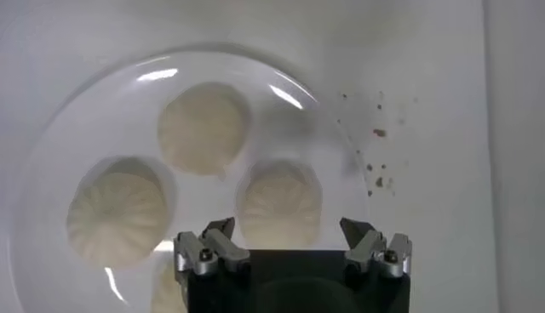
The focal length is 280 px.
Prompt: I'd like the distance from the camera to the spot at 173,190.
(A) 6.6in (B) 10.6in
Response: (B) 10.6in

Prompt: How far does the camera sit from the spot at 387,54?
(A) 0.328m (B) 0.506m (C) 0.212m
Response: (A) 0.328m

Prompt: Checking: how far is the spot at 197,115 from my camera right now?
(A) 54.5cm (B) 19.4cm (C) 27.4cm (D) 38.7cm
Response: (C) 27.4cm

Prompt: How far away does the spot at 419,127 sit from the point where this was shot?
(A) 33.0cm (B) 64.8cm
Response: (A) 33.0cm

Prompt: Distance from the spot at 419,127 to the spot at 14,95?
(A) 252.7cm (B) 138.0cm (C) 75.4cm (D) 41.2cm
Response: (D) 41.2cm

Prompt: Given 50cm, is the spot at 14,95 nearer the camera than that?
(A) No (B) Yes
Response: (B) Yes

